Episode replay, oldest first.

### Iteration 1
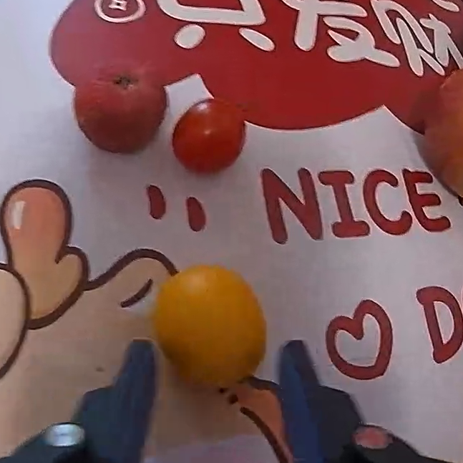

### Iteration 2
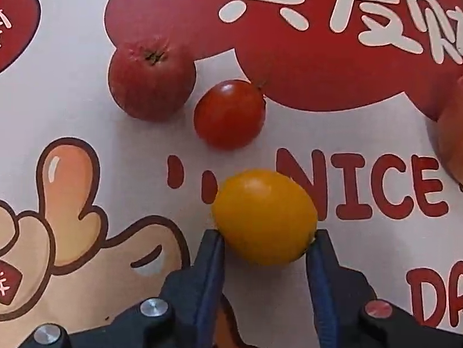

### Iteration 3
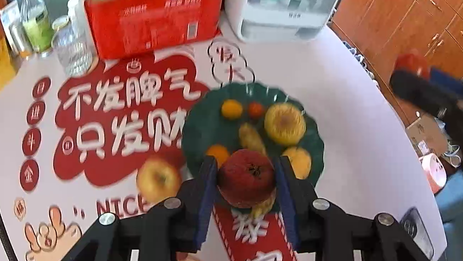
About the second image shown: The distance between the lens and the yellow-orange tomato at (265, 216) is 10.8 centimetres.
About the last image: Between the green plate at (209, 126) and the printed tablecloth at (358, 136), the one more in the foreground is the green plate.
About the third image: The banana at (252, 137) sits 33.5 centimetres from the camera.
